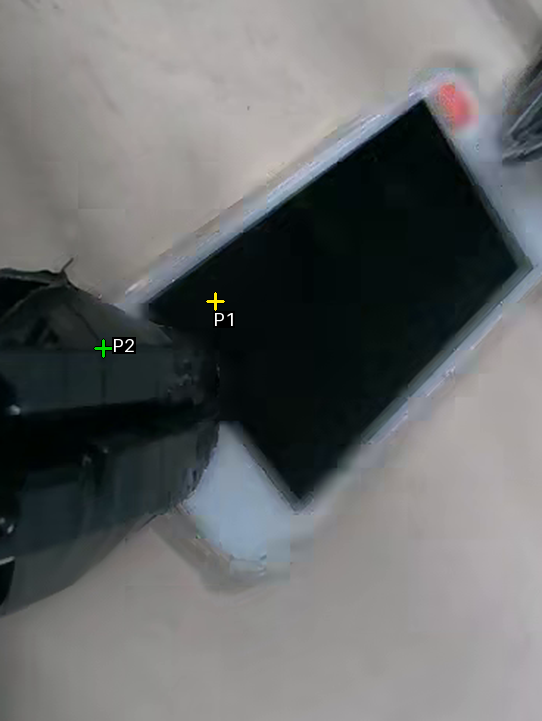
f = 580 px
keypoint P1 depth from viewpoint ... 10.1 cm.
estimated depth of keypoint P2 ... 6.1 cm.
